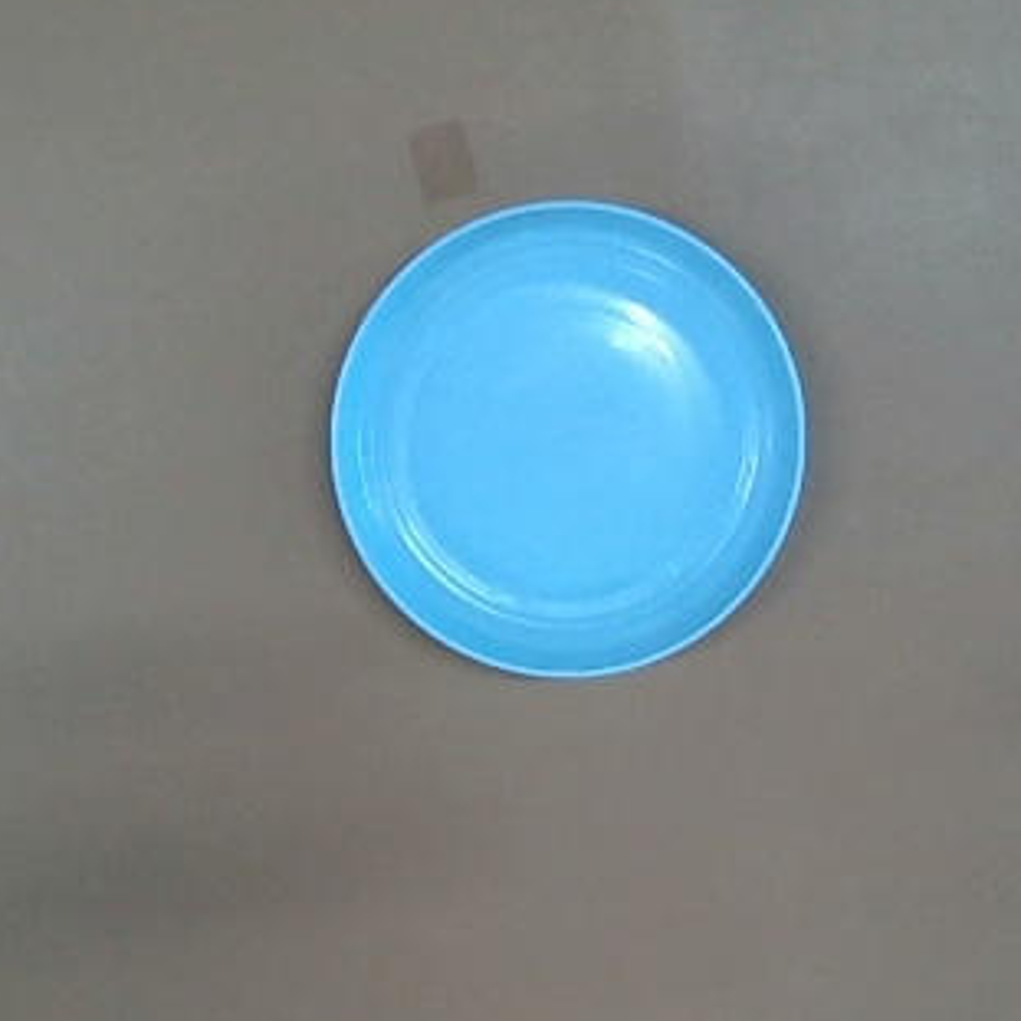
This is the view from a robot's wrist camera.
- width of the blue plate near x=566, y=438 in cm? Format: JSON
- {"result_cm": 19.9}
